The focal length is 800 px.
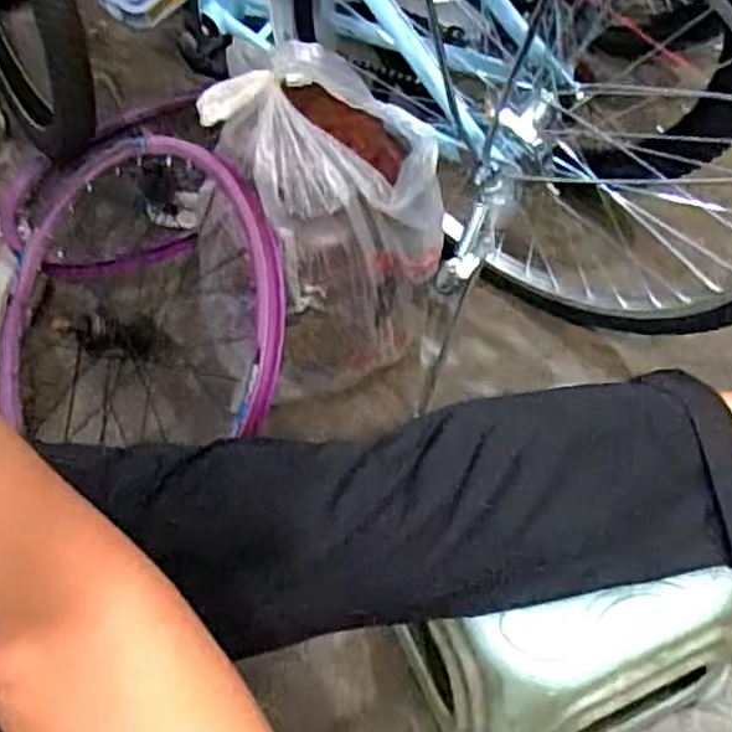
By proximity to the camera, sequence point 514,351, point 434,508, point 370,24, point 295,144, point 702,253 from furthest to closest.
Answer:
point 514,351 → point 370,24 → point 702,253 → point 295,144 → point 434,508

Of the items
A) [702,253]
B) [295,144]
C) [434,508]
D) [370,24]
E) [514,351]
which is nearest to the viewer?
[434,508]

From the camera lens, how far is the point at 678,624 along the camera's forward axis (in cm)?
58.6

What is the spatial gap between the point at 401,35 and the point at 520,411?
13.45 inches

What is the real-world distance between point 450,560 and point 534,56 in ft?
1.524

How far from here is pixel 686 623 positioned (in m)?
0.586

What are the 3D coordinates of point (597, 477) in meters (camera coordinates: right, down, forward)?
(0.164, 0.078, 0.577)

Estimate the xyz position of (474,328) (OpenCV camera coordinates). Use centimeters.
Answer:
(13.4, -4.8, 98.8)

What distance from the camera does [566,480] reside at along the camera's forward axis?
575mm

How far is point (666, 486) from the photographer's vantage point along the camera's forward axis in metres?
0.581

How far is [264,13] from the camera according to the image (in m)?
0.924

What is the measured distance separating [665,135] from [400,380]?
399 mm

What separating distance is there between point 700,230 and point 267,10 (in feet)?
1.814

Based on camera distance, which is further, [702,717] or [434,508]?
[702,717]

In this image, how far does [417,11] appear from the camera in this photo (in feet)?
2.642

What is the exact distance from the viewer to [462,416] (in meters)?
0.578

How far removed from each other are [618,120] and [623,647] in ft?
1.493

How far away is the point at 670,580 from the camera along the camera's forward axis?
59.0 cm

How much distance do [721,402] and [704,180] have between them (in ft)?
0.674

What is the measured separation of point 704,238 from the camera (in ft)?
2.415

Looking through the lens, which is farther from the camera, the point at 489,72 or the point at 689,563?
the point at 489,72

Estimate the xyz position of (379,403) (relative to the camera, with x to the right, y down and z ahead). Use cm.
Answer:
(1.6, 4.5, 97.6)
